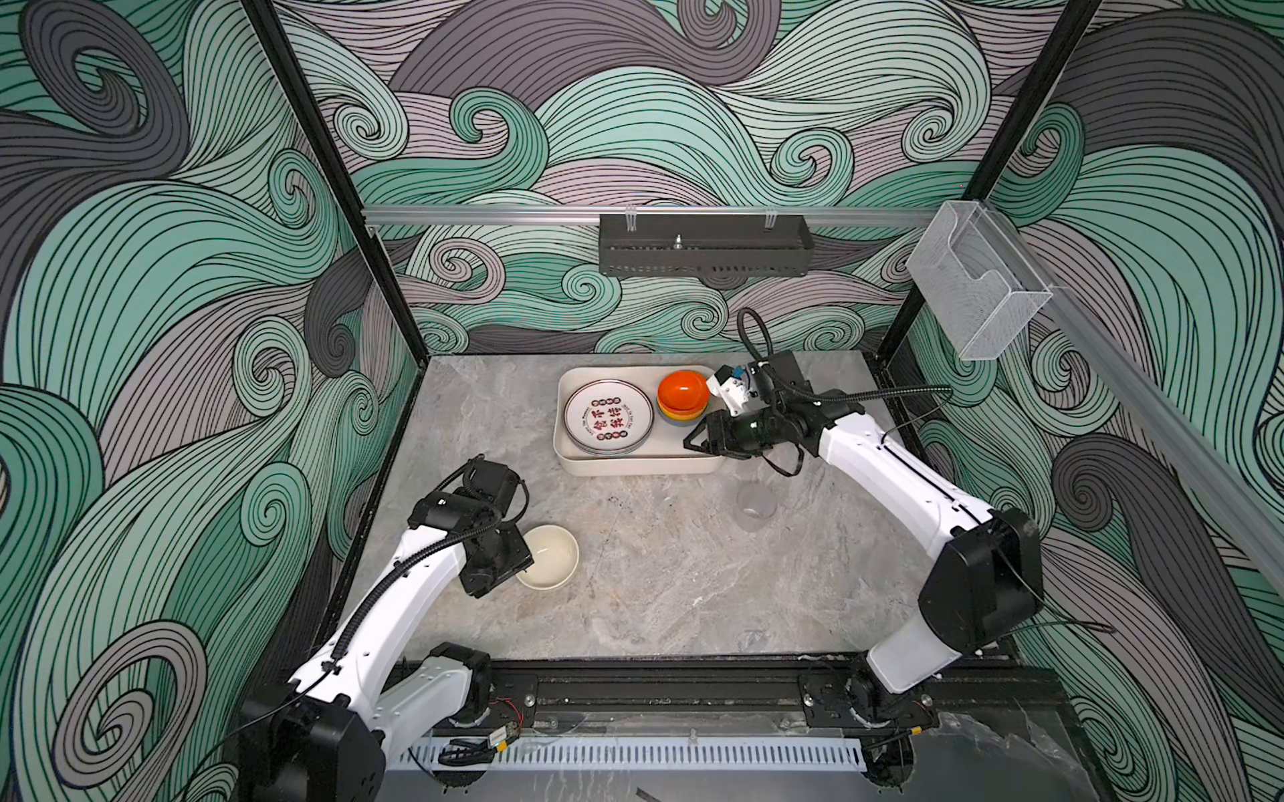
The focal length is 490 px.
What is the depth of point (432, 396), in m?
1.164
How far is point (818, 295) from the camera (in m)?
1.159
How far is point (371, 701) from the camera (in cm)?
41.9
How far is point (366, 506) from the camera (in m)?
1.024
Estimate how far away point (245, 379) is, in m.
0.717
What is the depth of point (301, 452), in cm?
83.8
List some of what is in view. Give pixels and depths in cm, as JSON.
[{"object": "black base rail", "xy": [724, 697], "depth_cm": 75.5}, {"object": "white slotted cable duct", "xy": [680, 752], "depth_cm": 71.0}, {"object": "clear plastic cup", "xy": [754, 508], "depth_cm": 96.5}]
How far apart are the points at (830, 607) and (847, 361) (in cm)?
66.2
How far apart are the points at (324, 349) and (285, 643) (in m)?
0.500
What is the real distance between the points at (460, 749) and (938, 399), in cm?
113.9
